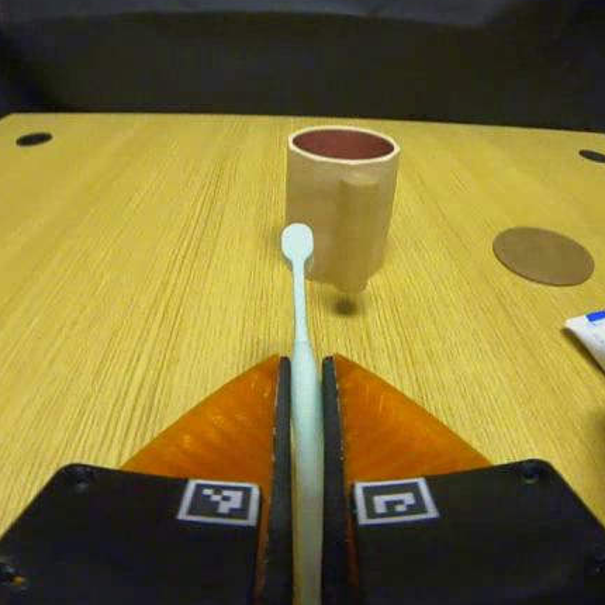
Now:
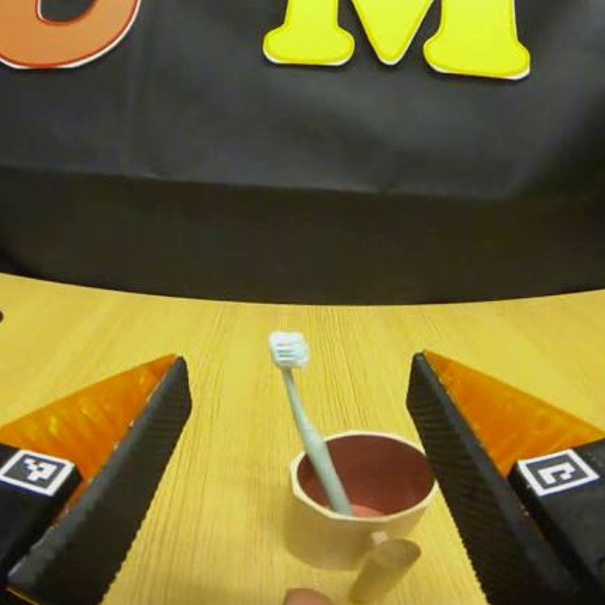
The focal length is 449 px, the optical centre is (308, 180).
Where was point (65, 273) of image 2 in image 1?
[105, 105]
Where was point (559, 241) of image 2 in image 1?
[525, 76]
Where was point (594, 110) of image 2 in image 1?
out of view
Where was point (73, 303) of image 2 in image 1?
[114, 122]
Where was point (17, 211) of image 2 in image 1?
[64, 56]
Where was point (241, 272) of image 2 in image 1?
[254, 90]
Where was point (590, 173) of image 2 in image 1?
[550, 20]
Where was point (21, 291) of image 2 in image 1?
[68, 120]
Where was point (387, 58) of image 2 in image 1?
out of view
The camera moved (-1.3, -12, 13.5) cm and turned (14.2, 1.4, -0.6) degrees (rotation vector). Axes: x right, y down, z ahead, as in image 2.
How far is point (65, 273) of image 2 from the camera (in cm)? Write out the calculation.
In image 1: (105, 105)
Lens distortion: too large to triangulate
Estimated depth ≈ 54.3 cm
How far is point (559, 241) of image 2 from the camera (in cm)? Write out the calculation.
In image 1: (525, 76)
Lens distortion: too large to triangulate
Estimated depth ≈ 56.4 cm
